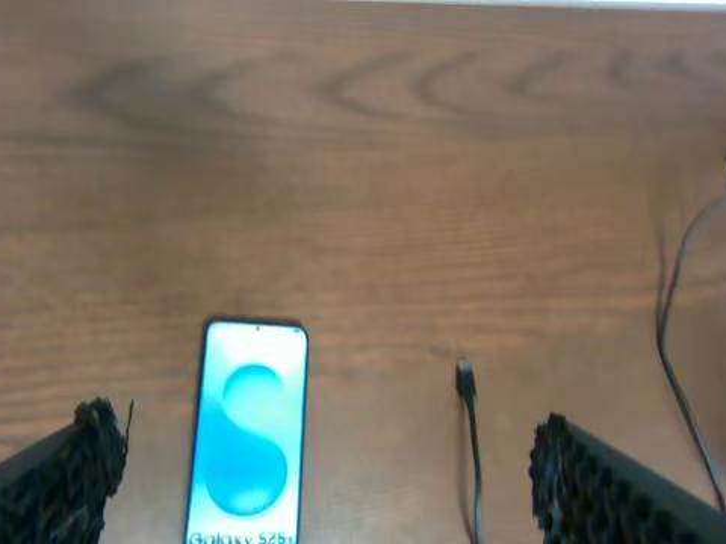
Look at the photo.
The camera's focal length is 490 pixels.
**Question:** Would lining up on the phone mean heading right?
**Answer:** nope

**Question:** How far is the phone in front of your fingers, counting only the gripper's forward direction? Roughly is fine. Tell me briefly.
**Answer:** 19 centimeters or so.

